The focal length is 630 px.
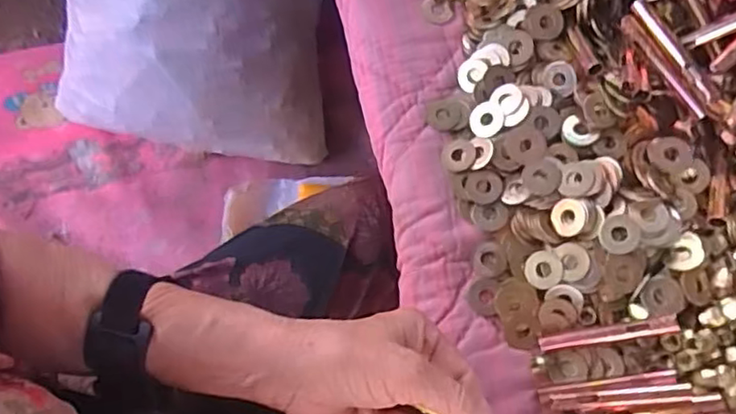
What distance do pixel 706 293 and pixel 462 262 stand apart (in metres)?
0.155

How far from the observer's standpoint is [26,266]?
0.354 meters

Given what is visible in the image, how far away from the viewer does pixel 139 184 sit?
102.3 centimetres

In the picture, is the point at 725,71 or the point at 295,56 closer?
the point at 725,71

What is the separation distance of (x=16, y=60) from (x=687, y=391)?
1090mm

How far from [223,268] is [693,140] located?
34.8cm

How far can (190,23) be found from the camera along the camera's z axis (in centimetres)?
75.2

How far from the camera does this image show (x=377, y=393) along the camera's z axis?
0.333 meters

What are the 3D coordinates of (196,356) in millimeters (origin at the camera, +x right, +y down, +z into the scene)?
(-94, 81, 346)

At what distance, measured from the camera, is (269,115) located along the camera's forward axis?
0.882 meters

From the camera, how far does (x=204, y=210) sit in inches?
41.93

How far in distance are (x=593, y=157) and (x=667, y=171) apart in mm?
51

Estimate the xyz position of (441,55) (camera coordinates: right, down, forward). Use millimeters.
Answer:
(56, -115, 482)

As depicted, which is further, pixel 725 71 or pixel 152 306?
pixel 725 71

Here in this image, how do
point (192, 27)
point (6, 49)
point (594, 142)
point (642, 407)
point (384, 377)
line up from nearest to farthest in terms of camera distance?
point (384, 377), point (642, 407), point (594, 142), point (192, 27), point (6, 49)

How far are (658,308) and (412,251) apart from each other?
15.9cm

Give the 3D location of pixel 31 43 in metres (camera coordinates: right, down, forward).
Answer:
(-0.579, -0.282, 1.090)

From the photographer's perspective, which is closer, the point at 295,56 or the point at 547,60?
the point at 547,60

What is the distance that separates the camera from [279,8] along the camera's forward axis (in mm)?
785

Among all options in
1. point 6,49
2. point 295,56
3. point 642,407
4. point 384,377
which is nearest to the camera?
point 384,377

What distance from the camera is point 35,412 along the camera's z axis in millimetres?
304

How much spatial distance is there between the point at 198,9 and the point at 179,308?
1.611 ft

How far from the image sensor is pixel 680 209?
426 mm
